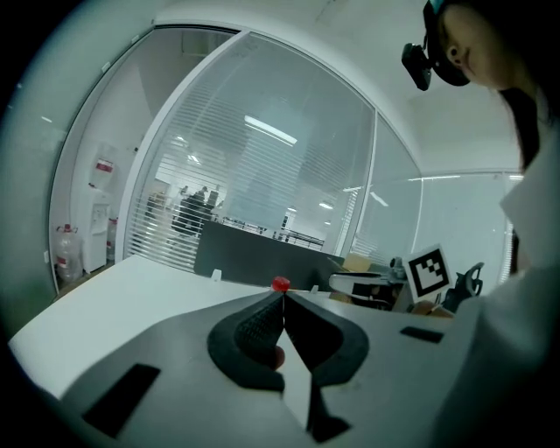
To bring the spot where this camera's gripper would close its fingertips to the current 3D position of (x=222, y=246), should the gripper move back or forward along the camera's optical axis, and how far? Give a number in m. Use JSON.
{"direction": "forward", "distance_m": 0.414}

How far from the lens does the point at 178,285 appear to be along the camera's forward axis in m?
0.380

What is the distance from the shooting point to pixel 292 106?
607 millimetres

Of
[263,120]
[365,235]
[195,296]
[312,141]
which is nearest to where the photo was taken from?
[195,296]

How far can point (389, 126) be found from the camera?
2.972 ft

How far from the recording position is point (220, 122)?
1.656 feet

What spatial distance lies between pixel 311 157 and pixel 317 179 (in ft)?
0.426

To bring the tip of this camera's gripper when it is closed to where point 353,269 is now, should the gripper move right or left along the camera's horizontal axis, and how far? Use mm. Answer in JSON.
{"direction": "right", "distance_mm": 377}

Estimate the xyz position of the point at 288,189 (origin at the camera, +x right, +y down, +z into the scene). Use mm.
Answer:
(33, -191, 677)

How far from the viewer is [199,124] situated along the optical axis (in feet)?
1.543

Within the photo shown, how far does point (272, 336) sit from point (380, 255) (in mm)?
1271

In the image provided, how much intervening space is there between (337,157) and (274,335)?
91.5 cm

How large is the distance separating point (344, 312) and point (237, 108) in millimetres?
831

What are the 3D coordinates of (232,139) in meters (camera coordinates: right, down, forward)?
(-0.238, -0.413, 0.543)

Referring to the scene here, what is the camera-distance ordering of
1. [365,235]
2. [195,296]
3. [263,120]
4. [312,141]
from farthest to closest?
[365,235] → [312,141] → [263,120] → [195,296]

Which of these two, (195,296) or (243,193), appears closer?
(195,296)

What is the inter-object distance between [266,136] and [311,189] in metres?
0.376

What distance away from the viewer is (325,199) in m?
0.757

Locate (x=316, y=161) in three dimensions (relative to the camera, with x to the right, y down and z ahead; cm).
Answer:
(19.8, -37.2, 70.5)

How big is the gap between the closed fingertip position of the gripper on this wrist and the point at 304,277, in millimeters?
637

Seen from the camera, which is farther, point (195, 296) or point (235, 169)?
point (235, 169)

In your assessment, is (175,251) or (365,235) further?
(365,235)

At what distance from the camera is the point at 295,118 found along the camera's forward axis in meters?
0.625

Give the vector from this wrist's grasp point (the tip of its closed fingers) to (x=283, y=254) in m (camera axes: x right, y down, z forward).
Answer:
(-0.003, 0.085, 0.518)

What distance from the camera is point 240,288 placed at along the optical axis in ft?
1.771

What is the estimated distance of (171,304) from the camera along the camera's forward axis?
0.939 feet

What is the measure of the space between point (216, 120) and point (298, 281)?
926 millimetres
